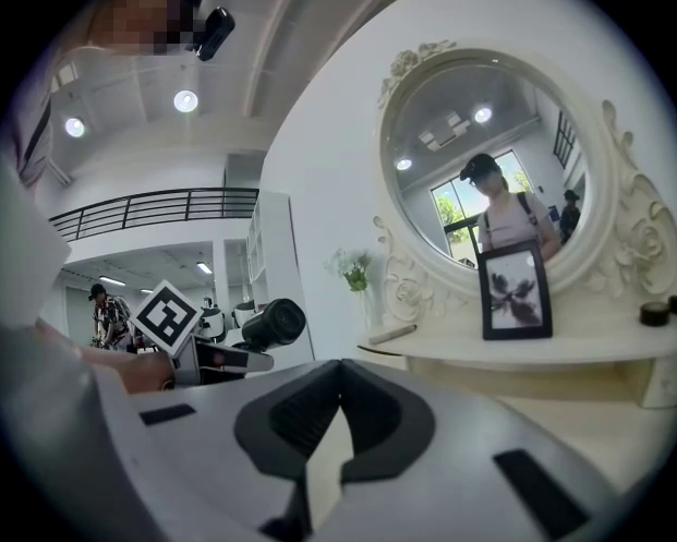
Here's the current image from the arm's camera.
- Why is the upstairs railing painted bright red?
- It isn't; the railing is black
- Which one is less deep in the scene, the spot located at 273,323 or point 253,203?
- The spot located at 273,323 is in front.
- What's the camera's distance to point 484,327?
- Looks like 20.6 cm.
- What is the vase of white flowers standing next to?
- The ornate white mirror
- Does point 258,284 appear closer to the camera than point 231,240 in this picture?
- Yes.
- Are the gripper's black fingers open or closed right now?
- Closed, tips touching
